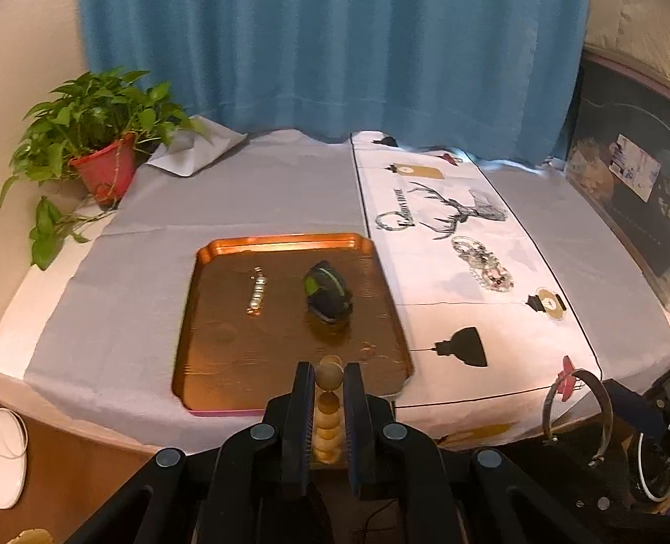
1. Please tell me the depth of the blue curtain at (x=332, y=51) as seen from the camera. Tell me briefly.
Somewhere near 56.4 cm.
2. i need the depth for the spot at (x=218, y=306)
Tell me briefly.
I'd say 37.0 cm.
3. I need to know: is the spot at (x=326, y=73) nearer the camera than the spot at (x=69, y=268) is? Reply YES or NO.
NO
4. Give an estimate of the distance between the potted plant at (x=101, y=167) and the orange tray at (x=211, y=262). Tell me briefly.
34.3 cm or so.
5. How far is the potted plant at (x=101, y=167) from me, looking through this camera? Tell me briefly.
About 45.5 cm from the camera.
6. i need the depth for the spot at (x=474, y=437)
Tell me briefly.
30.3 cm, roughly.
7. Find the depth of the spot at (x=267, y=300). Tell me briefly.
That's 37.9 cm.
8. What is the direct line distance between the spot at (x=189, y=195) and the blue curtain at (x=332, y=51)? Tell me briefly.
It comes to 44.2 cm.
